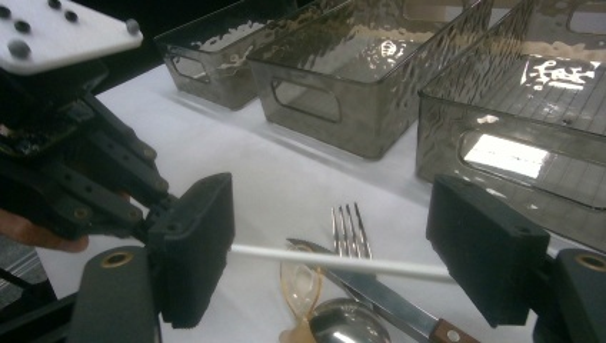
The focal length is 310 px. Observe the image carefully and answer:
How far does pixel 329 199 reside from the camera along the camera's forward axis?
0.254 metres

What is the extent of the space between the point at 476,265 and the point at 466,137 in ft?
0.477

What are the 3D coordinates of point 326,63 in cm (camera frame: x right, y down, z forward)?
(3.1, -14.1, 40.6)

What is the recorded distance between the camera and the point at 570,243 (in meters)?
0.189

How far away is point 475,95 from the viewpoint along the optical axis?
0.964 feet

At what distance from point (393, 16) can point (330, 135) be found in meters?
0.266

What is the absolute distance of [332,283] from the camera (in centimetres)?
19.8

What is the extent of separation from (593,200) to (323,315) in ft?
0.593

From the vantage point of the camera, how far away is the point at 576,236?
0.186 m

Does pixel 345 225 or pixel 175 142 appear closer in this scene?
pixel 345 225

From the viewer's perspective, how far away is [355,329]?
0.169 meters

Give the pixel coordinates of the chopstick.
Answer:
(343, 262)

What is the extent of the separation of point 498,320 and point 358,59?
41.7 centimetres

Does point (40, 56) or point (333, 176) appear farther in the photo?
point (333, 176)

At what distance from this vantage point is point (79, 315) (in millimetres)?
52

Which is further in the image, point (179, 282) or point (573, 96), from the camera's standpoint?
point (573, 96)

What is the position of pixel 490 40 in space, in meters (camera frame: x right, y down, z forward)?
(0.167, -0.116, 0.273)

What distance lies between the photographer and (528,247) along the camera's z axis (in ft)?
0.216
